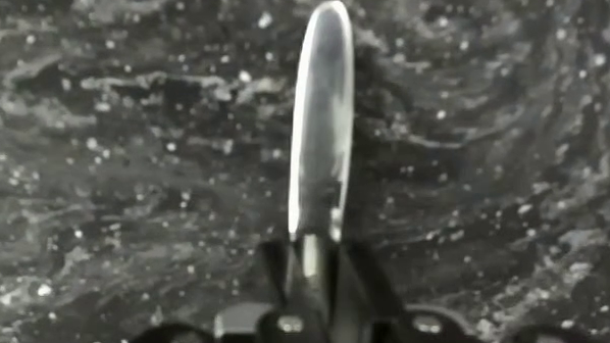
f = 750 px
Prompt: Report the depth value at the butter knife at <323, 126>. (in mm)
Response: 161 millimetres.

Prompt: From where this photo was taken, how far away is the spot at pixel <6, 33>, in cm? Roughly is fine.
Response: 15 centimetres.

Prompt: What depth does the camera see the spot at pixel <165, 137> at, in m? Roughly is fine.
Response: 0.16 metres.

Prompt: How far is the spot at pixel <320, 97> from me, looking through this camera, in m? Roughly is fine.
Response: 0.16 metres.

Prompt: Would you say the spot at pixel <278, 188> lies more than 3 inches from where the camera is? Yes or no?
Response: Yes.

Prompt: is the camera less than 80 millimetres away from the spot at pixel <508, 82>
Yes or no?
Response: No.

